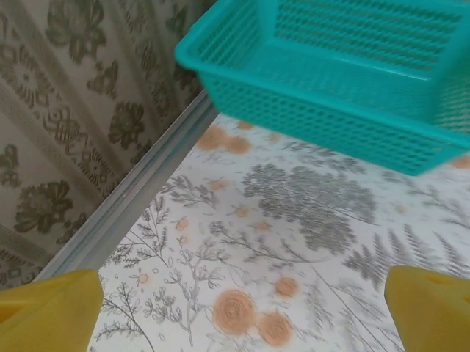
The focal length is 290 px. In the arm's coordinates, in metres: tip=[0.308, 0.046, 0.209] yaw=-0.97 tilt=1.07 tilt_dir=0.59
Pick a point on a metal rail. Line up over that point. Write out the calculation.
Metal rail: at (140, 199)
Going straight down, the gripper lands at: (241, 341)
Gap right in the picture ≈ -0.118 m
Gap up in the picture ≈ 0.151 m
Picture right, in the arm's axes = (cos(yaw), sin(yaw)) = (cos(-0.97), sin(-0.97)) = (0.565, -0.825)
Picture up, in the arm's axes = (-sin(yaw), cos(yaw)) = (0.825, 0.565)
Move = gap right × picture right + gap up × picture up = -0.118 × (0.565, -0.825) + 0.151 × (0.825, 0.565) = (0.058, 0.183) m
New position = tip + move = (0.308, 0.046) + (0.058, 0.183) = (0.366, 0.229) m
Distance to move = √(0.058² + 0.183²) = 0.192 m
Lined up before moving (within 0.02 m)? 0.192 ≥ 0.02, so no
